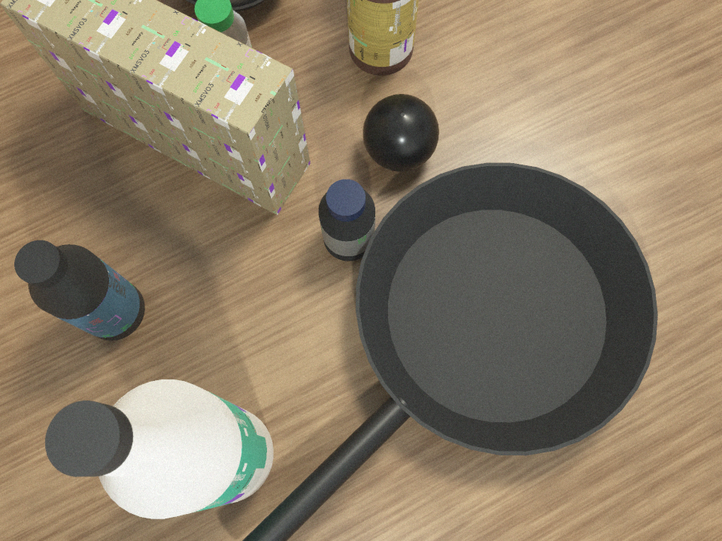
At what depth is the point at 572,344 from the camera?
1.931 ft

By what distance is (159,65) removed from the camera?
0.490 metres

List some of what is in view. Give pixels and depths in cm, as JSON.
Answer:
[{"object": "bottle", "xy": [163, 448], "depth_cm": 33.9}]

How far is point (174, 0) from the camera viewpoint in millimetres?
690

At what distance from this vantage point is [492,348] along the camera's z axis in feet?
1.930

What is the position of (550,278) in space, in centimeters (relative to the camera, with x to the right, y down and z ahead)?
(16.4, 0.7, 60.5)

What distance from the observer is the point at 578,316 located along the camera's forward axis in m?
0.595

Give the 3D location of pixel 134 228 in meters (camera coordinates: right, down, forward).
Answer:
(-0.203, -0.037, 0.625)

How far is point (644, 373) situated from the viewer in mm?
540

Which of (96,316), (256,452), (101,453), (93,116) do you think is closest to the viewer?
(101,453)

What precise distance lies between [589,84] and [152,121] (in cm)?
40.0

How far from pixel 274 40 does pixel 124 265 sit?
25.9cm

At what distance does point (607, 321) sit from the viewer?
23.34 inches

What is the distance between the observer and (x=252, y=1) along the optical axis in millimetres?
681

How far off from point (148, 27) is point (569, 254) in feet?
1.267

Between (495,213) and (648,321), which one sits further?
(495,213)

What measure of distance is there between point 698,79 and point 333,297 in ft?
1.321

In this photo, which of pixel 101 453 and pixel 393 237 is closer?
pixel 101 453
